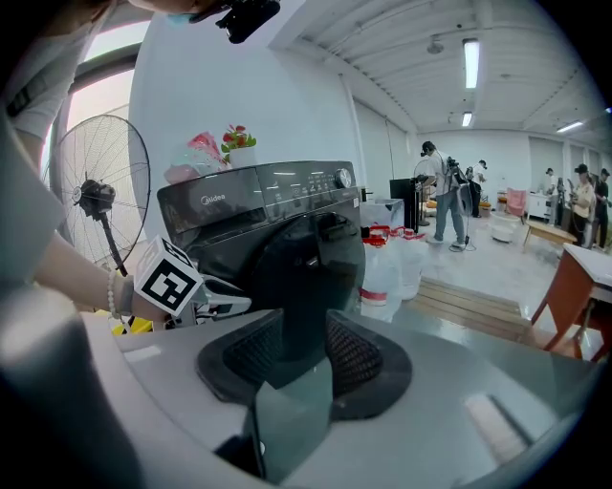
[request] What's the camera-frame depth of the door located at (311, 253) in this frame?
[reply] I'd estimate 35.3 cm.
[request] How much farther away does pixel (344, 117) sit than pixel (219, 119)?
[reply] The gap is 74.3 cm.
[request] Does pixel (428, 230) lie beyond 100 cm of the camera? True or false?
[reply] True.
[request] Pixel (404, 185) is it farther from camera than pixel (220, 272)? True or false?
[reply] True.
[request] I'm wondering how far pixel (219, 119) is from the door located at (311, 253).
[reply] It's about 116.3 cm.
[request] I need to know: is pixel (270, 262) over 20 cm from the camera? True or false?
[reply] True.
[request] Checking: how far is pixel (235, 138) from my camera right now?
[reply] It's 32.1 cm away.
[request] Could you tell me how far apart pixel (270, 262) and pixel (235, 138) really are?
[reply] Just about 34.2 cm.
